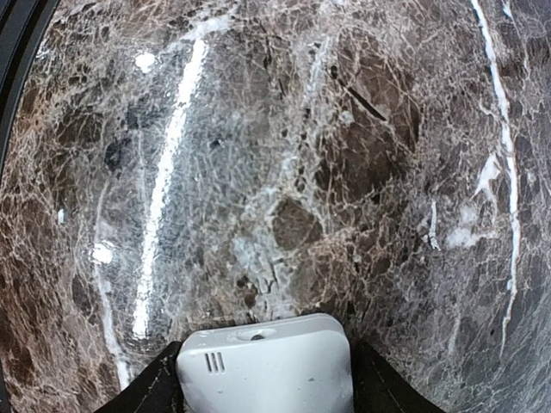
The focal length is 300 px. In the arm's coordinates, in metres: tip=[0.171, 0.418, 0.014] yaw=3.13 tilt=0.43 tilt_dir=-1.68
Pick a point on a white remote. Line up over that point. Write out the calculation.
White remote: pixel (265, 366)
Where the gripper would land: (268, 356)
Error right in the image ≈ -0.001 m
Error up in the image ≈ 0.005 m, ignoring height (the point only appears below the landing spot because of the viewpoint)
Image right, in the arm's axes = (cos(yaw), sin(yaw)) = (cos(3.13), sin(3.13)) = (-1.000, 0.012)
Image up, in the arm's axes = (-sin(yaw), cos(yaw)) = (-0.012, -1.000)
Move = error right × image right + error up × image up = -0.001 × (-1.000, 0.012) + 0.005 × (-0.012, -1.000) = (0.001, -0.005) m
Goal = tip + move = (0.171, 0.418) + (0.001, -0.005) = (0.172, 0.413) m
Distance to move = √(0.001² + (-0.005)²) = 0.005 m
Lined up before moving (within 0.02 m)? 0.005 < 0.02, so yes
